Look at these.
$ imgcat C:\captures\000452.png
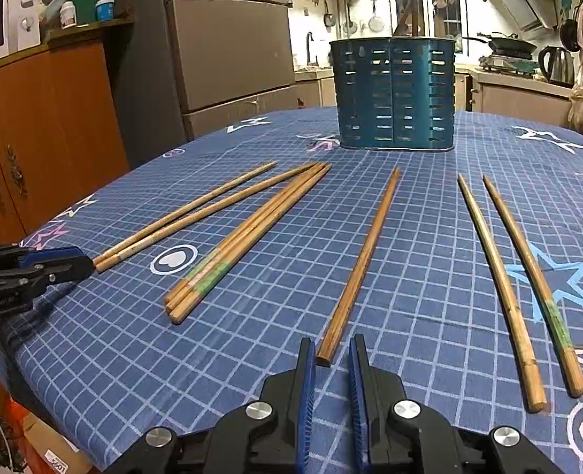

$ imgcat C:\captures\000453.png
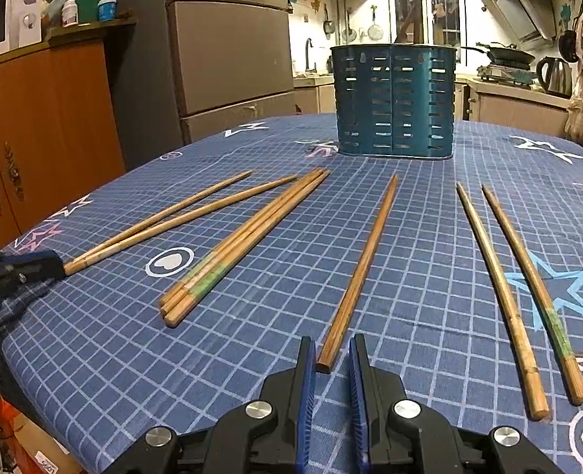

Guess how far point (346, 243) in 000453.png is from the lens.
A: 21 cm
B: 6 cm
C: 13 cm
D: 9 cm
A
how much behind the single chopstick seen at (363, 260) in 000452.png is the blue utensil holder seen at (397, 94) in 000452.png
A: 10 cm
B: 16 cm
B
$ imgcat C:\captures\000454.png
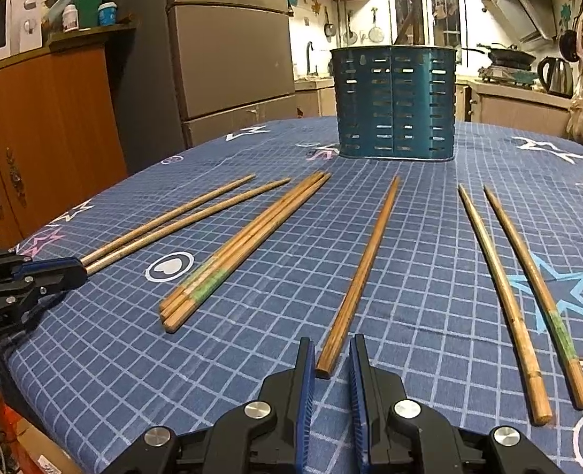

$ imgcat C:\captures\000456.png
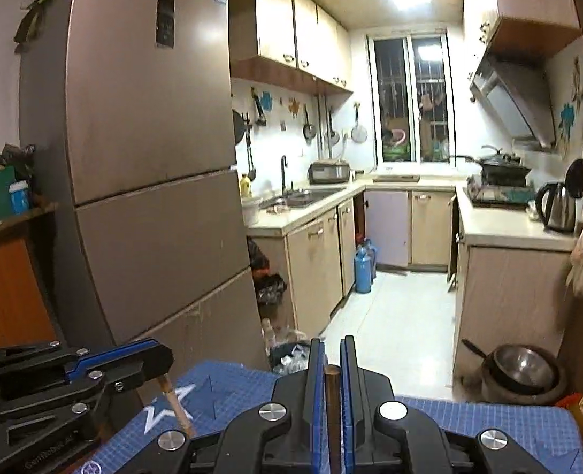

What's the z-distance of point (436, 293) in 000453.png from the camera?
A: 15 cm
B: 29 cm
A
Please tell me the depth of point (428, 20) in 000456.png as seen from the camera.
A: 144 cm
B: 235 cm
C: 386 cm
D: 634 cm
B
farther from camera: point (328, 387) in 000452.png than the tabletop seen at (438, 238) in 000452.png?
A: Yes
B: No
B
